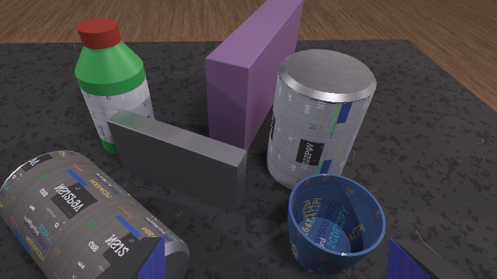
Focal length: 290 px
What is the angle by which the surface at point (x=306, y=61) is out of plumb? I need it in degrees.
Approximately 90°.
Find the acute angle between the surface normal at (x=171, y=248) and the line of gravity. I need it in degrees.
Approximately 58°.
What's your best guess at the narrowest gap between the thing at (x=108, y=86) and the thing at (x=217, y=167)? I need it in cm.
Approximately 0.6cm.
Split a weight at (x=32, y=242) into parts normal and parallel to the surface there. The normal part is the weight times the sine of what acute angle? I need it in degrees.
Approximately 31°.
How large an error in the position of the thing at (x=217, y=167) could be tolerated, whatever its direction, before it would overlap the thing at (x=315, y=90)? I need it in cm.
Approximately 3.5cm.
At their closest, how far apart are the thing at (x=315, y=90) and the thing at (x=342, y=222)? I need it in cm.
Approximately 1.6cm.
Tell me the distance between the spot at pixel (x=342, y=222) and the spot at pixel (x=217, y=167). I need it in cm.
Approximately 11.2cm.
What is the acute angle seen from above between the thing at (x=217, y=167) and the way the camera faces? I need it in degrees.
Approximately 70°.
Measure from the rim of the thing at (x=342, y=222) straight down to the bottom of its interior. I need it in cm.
Approximately 4.6cm.
